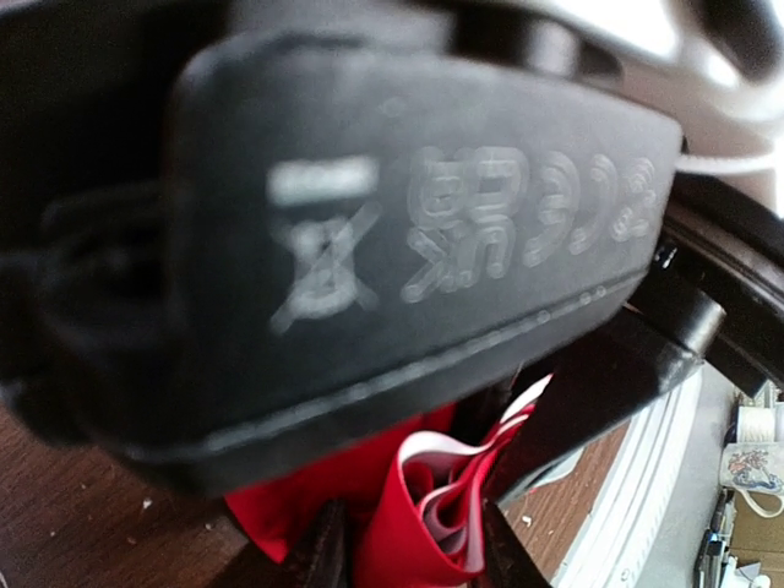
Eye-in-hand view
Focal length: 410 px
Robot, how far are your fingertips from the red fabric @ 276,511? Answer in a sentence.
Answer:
Measured at the fingertips, my distance to the red fabric @ 276,511 is 32 millimetres.
